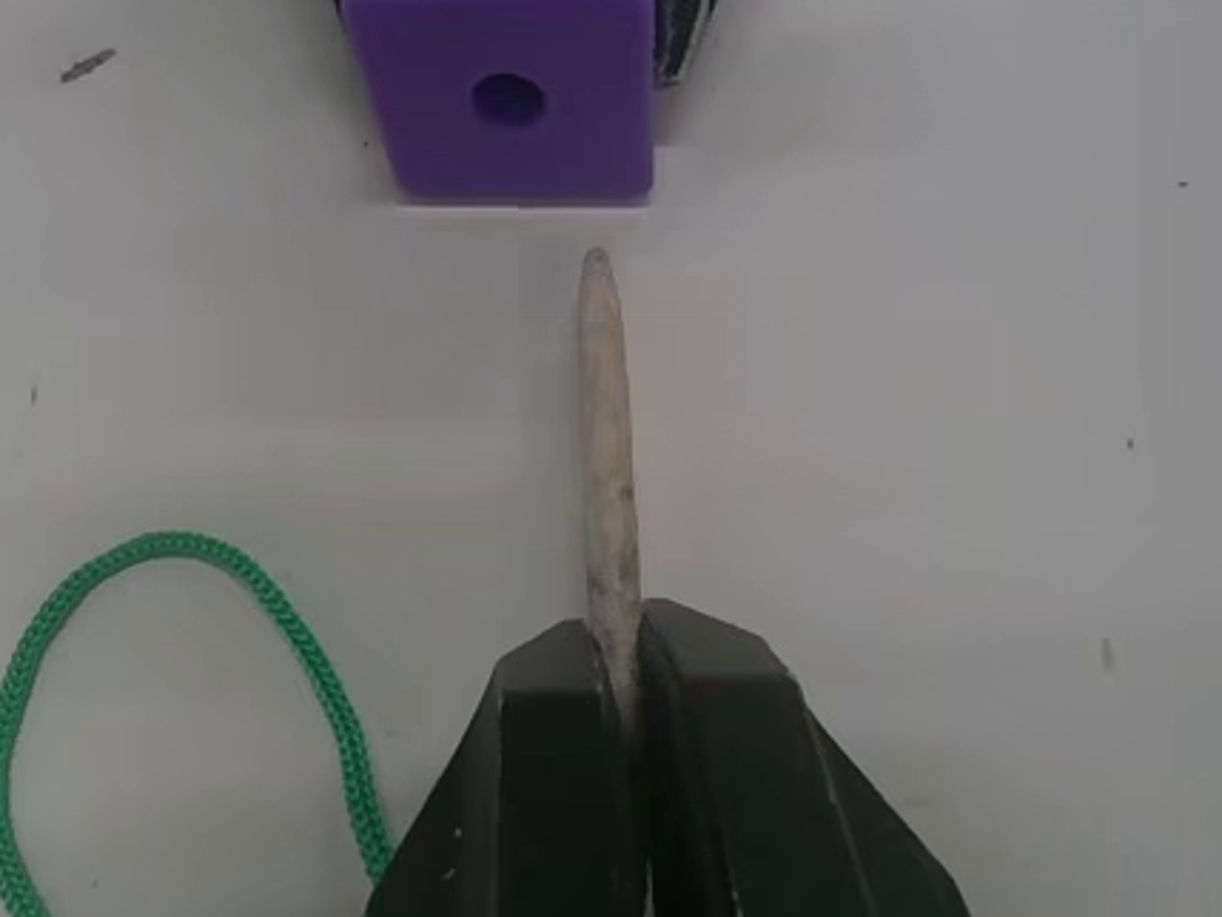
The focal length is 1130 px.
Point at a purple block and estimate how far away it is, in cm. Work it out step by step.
Location: (499, 55)
Opposite edges: (345, 32), (653, 37)
Span in the image = sqrt((653 - 345)^2 + (37 - 32)^2) = 308 px
True span ≈ 2.9 cm
Depth = focal length * true span / span in the image = 1130 * 2.9 / 308 = 10.6 cm
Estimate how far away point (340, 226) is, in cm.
12.8
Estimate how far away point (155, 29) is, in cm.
14.2
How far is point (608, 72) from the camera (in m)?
0.11
